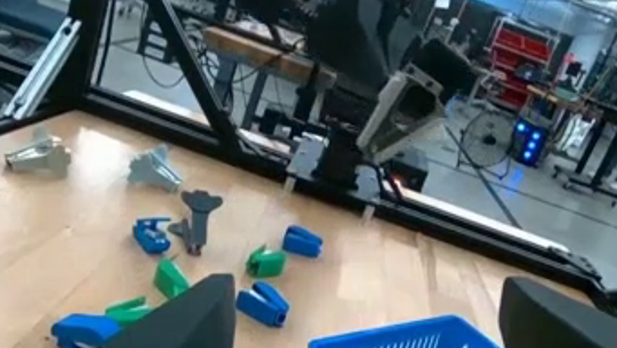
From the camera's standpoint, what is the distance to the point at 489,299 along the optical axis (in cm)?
63.4

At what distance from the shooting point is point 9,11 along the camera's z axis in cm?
245.1

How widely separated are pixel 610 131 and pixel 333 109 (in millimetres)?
4411

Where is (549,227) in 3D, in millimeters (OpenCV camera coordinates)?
(1367, 304, 3293)

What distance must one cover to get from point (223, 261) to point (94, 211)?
12.5 centimetres

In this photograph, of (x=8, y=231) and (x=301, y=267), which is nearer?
(x=8, y=231)

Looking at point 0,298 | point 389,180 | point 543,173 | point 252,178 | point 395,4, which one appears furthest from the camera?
point 543,173

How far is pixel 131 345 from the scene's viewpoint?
2.96 inches

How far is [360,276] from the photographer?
587 millimetres

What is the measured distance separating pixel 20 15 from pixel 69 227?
90.42 inches

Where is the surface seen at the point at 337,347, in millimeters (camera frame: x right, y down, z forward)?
(18, 104, 350)

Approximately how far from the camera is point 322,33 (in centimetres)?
40.6

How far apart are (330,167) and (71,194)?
0.337 metres

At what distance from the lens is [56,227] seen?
47.9 cm

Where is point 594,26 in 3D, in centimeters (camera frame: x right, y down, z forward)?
(219.1, -112.7, 450.2)

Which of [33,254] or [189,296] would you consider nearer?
[189,296]

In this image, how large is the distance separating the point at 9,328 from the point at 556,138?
15.593 feet

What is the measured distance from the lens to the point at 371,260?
2.072 feet

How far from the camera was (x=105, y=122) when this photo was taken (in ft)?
2.519

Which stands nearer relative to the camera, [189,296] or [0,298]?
[189,296]

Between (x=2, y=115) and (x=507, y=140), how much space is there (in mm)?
4322

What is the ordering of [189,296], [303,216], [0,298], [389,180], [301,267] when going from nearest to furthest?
[189,296], [0,298], [301,267], [303,216], [389,180]

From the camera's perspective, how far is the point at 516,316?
0.098 metres
